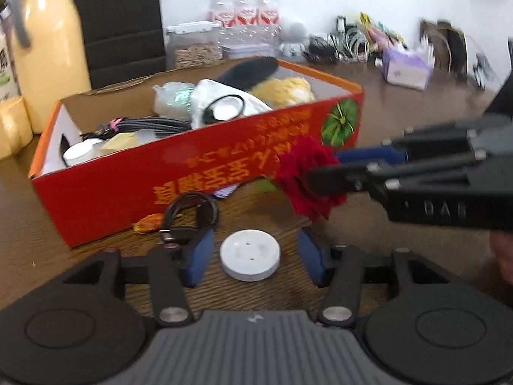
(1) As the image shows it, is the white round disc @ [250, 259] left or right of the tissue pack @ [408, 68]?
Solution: left
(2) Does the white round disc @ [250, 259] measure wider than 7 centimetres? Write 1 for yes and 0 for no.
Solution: 0
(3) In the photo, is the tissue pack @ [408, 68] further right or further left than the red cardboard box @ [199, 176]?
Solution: right
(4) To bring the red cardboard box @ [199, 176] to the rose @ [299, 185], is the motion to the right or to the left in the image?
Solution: right
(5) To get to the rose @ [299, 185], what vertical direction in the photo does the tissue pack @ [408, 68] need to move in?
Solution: down
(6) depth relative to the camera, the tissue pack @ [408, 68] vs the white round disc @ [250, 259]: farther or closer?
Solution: farther
